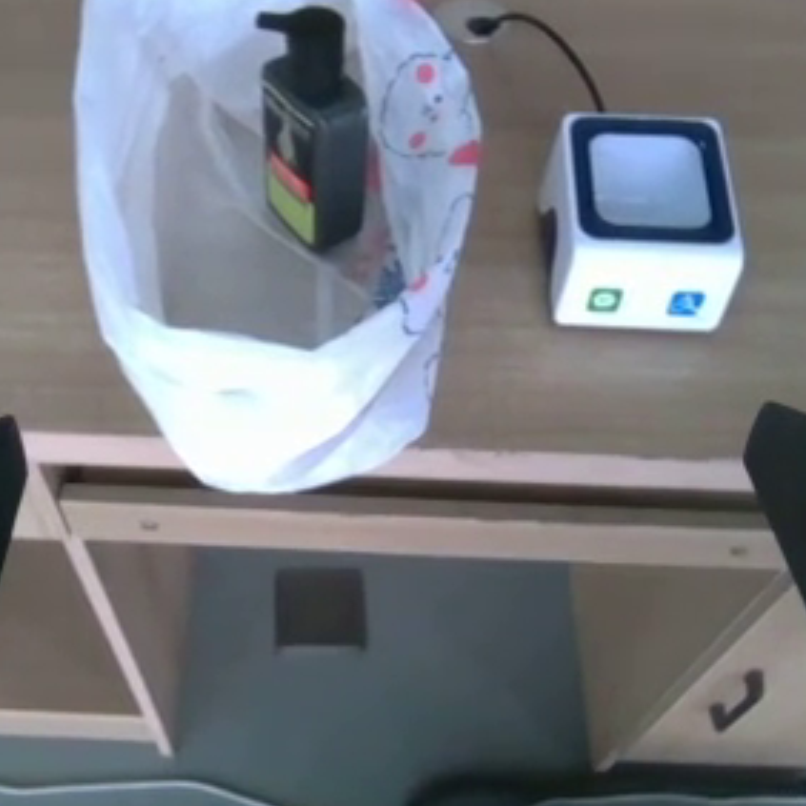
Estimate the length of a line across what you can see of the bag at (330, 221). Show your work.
True size: about 19.2 cm
Opposite edges: (81, 221), (467, 221)
Size in pixels = 467 - 81 = 386 px
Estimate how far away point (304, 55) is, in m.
0.494
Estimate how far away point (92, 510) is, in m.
0.616
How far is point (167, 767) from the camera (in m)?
1.138
